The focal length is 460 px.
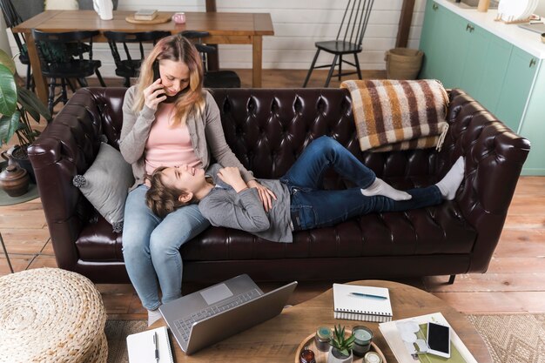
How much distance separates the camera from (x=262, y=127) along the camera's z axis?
7.84 feet

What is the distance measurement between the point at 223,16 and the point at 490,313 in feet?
10.3

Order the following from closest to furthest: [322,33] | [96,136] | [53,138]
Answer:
1. [53,138]
2. [96,136]
3. [322,33]

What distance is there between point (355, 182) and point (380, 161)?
0.38 metres

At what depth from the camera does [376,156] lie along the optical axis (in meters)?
2.43

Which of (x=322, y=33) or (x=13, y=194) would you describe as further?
(x=322, y=33)

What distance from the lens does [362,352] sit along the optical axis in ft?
4.59

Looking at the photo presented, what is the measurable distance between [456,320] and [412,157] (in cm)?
107

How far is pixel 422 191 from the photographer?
2.17m

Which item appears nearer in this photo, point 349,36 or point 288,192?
point 288,192

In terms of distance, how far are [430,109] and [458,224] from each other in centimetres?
63

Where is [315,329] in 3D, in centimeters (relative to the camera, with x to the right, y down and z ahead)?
(14, 48, 151)

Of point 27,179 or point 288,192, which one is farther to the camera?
point 27,179

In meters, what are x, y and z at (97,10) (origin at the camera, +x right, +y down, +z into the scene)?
(-1.49, -1.45, 3.93)

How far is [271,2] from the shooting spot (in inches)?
191

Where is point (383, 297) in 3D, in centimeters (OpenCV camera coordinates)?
(39, 41, 163)

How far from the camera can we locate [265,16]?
13.5 ft

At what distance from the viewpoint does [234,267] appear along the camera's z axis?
2.03 m

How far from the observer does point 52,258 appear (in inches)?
94.5

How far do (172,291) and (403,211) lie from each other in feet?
3.58

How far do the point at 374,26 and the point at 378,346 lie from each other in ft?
13.9

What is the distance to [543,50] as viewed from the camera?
2.84m

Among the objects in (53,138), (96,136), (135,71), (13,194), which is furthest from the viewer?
(135,71)
